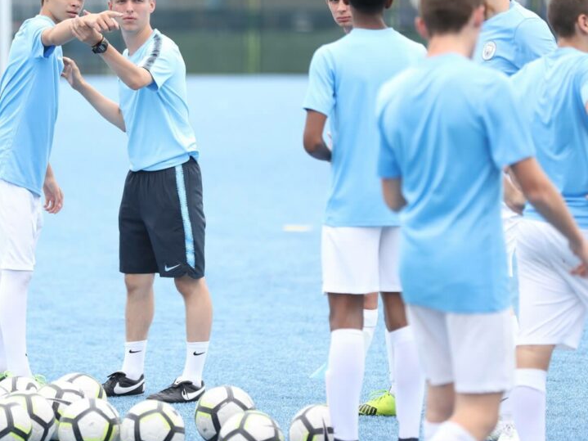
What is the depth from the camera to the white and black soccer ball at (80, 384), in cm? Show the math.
Edge pixels: (66, 373), (105, 398)
Actual size across the view ≈ 21.6 cm
Size in the image = √((105 − 66)² + (398 − 373)²) = 46 px
Focal length ≈ 2330 px
Depth = focal length × actual size / size in the image = 2330 × 21.6 / 46 = 1094.1 cm
